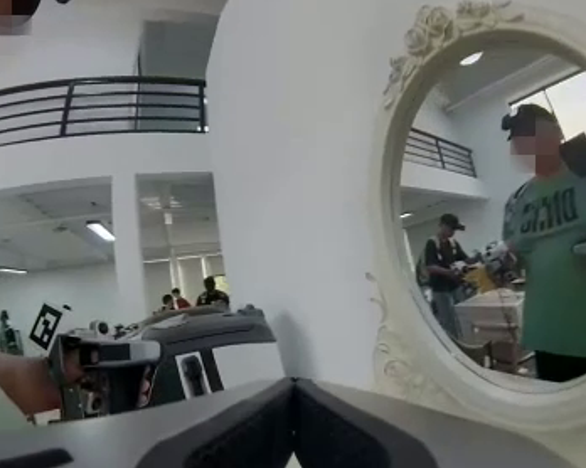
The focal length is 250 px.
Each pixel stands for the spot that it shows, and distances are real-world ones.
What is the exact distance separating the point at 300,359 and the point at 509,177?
3.092ft

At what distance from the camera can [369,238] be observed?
0.567 m

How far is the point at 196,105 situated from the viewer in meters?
2.834

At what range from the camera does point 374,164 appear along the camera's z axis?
1.732ft

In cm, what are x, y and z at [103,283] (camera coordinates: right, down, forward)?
(-388.5, 95.5, 442.6)

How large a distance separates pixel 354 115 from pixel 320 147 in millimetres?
168

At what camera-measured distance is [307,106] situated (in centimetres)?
78.2

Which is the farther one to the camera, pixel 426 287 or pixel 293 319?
pixel 293 319

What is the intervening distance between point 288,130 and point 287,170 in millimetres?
150

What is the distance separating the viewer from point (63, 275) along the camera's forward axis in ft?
13.287

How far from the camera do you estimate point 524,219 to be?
1.001 ft

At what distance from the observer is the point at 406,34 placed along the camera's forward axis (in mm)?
395

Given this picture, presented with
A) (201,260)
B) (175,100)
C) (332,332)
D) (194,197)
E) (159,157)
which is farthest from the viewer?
(201,260)

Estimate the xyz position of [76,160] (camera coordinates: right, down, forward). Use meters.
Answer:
(-2.091, -0.750, 2.003)

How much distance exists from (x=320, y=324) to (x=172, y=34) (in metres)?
4.520

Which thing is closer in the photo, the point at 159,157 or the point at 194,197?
the point at 159,157

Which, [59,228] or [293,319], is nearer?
[293,319]

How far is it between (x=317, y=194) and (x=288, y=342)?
0.684m

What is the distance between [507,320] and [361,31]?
67.9cm

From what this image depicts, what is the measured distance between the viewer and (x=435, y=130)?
42.5 centimetres

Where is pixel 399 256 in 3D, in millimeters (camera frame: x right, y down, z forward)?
(226, 46, 511)

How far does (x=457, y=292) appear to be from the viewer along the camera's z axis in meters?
0.409

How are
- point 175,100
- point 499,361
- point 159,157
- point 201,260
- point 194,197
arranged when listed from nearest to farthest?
point 499,361, point 159,157, point 175,100, point 194,197, point 201,260
